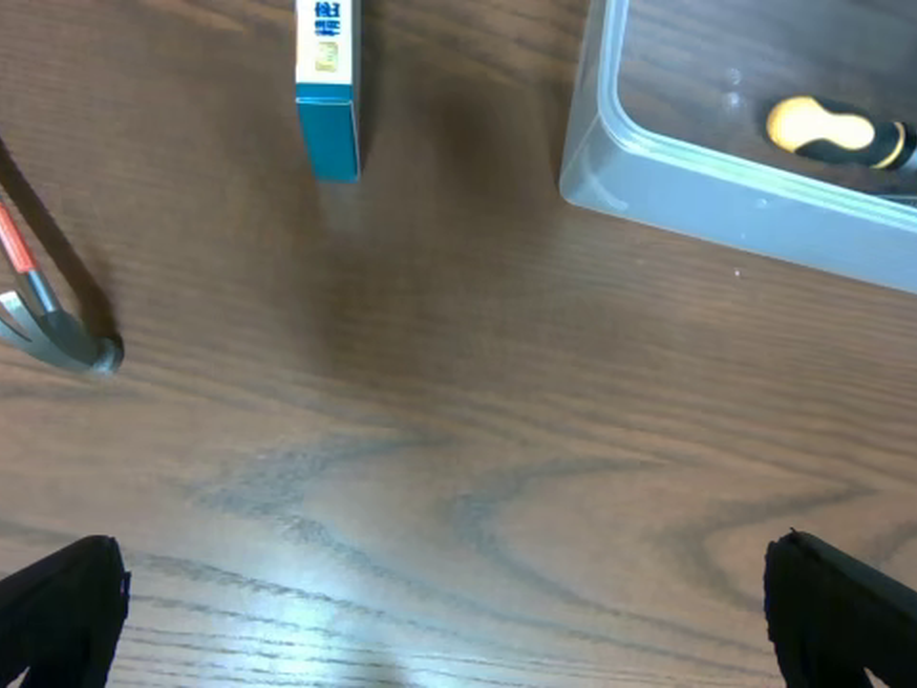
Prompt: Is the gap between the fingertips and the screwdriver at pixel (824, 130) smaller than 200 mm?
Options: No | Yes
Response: No

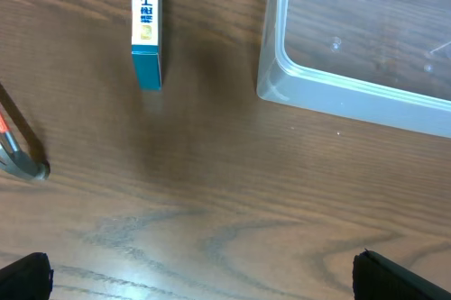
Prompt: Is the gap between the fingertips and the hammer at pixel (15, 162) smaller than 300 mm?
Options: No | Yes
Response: Yes

